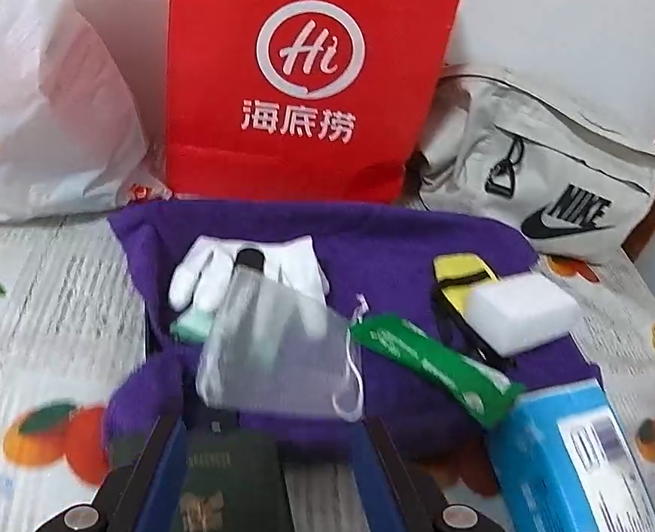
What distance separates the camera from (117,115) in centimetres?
33.6

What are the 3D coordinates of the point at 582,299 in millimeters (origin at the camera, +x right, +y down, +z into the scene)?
(290, 30, 467)

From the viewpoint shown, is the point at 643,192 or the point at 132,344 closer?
the point at 132,344

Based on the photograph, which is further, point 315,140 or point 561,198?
point 561,198

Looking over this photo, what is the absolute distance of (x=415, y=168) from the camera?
48.9 cm

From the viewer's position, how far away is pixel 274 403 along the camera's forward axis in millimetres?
265

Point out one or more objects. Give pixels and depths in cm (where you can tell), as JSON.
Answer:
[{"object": "red paper bag", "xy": [307, 53], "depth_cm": 34.0}, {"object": "blue box", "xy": [578, 489], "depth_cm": 21.8}, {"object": "purple towel", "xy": [428, 256]}, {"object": "grey sling bag", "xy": [540, 165], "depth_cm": 43.0}, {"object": "white sponge", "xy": [521, 311], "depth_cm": 30.2}, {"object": "green packet", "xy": [436, 365], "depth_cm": 29.7}]

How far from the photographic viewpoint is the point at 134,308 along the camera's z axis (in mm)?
305

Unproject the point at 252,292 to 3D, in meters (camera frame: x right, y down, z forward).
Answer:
(-0.048, 0.017, 0.293)

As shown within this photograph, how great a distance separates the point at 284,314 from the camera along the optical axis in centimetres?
30.0

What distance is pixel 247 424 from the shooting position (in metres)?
0.258

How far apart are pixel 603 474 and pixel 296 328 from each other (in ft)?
0.736

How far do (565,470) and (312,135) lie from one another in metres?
0.321

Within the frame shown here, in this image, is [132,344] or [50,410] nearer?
[50,410]

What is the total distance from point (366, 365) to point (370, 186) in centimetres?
18.7

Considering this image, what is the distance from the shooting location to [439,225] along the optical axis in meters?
0.429

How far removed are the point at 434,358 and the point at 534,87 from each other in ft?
0.953

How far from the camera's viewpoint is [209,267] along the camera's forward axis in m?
0.312
